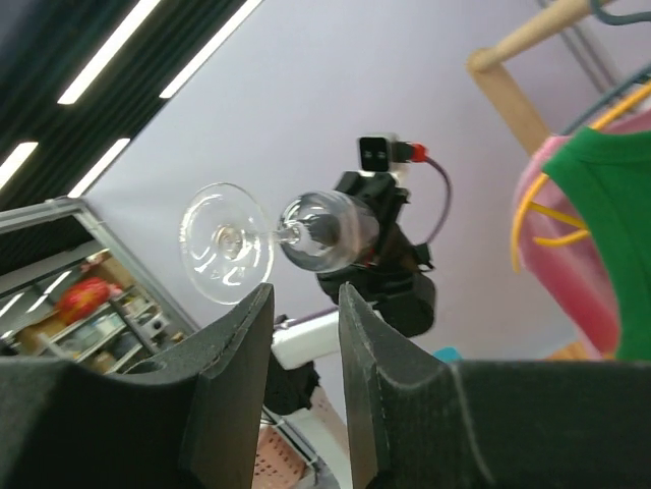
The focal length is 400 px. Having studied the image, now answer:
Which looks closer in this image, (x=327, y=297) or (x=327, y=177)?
(x=327, y=177)

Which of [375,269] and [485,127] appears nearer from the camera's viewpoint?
[375,269]

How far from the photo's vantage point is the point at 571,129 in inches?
14.05

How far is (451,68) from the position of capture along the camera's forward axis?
77.1cm

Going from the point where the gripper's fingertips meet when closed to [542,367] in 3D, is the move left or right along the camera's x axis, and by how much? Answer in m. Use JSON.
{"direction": "right", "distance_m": 0.025}

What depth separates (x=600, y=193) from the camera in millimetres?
300

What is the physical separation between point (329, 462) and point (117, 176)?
2.538ft

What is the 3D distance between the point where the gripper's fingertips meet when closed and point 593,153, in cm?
26.7

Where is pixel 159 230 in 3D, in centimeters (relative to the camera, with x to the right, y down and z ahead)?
(-39.7, -2.7, 95.7)

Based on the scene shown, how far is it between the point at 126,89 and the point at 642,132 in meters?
3.37

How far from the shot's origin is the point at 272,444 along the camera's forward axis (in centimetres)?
105.5

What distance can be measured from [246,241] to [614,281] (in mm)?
301

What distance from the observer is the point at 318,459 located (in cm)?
105.5

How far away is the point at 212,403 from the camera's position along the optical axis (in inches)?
2.71

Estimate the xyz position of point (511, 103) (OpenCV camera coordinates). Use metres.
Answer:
(0.324, -0.238, 0.674)

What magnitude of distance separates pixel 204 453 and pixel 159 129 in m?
0.94

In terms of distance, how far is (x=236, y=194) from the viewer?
0.719 ft

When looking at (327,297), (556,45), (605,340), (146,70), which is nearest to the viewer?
(605,340)

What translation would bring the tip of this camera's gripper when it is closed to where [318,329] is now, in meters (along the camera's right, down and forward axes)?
(0.001, 0.103, 0.405)

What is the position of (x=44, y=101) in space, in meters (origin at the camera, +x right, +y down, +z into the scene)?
(-1.763, -0.889, 2.479)

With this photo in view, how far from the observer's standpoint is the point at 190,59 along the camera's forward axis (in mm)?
3223

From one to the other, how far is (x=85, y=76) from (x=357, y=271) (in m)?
2.85

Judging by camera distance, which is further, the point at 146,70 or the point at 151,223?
the point at 146,70

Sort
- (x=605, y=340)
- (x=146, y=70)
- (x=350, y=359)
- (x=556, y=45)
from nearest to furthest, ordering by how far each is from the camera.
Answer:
(x=350, y=359) < (x=605, y=340) < (x=556, y=45) < (x=146, y=70)

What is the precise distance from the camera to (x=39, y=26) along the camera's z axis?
205.5 centimetres

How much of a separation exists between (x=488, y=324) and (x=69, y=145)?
10.802 ft

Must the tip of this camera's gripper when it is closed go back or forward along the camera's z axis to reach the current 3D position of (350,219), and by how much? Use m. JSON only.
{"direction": "forward", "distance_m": 0.183}
